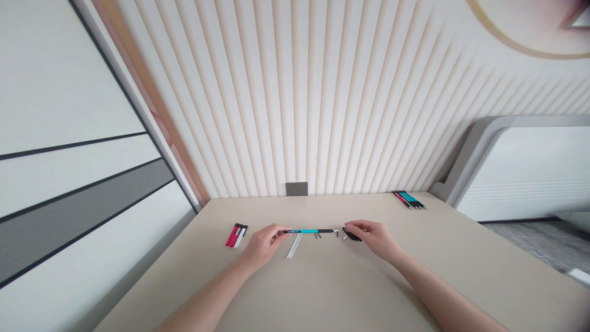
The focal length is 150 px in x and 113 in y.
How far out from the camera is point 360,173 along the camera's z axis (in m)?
0.591

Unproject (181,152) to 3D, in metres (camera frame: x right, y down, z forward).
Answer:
(-0.374, -0.060, 0.507)

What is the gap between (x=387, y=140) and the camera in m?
0.505

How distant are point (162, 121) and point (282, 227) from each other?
1.654ft

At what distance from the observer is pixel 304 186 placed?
599mm

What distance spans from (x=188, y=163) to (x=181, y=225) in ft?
0.879

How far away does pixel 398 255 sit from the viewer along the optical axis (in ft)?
0.973

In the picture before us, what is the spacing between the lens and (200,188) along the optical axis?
603mm

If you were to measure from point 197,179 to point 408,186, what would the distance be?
86.9cm

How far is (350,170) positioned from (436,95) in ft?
1.312

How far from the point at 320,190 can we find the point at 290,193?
0.415 feet

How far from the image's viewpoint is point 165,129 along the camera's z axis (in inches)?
17.82

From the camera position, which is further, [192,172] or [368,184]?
[368,184]

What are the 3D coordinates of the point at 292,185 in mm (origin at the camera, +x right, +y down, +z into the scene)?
(-7, 104, 599)

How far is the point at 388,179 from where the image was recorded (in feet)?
2.006

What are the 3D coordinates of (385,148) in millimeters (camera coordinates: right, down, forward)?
(327, -84, 523)

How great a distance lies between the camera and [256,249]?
0.321 meters

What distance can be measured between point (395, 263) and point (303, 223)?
249 millimetres

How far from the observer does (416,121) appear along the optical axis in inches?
18.42
